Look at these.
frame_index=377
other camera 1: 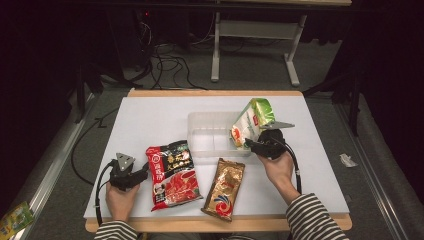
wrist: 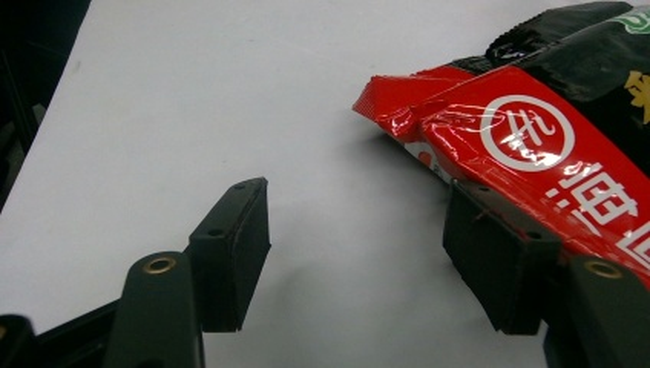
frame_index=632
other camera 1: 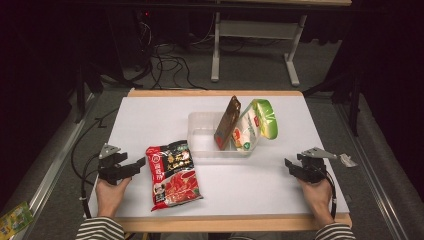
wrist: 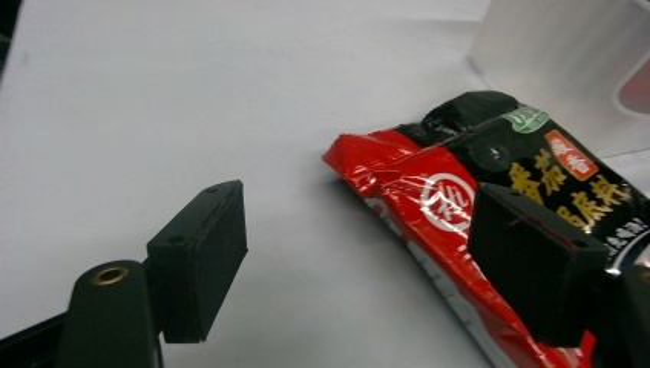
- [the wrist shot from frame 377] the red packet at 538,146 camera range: 10.0 cm
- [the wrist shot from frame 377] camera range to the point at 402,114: 11.6 cm
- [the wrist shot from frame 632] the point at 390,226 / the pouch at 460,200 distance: 3.4 cm
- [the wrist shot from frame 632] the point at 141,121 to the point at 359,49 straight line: 16.6 cm
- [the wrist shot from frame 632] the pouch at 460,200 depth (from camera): 14.8 cm
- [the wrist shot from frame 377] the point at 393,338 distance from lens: 10.3 cm
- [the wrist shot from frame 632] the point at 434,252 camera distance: 14.0 cm
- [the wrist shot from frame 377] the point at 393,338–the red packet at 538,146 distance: 7.4 cm
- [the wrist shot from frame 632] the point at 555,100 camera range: 20.7 cm
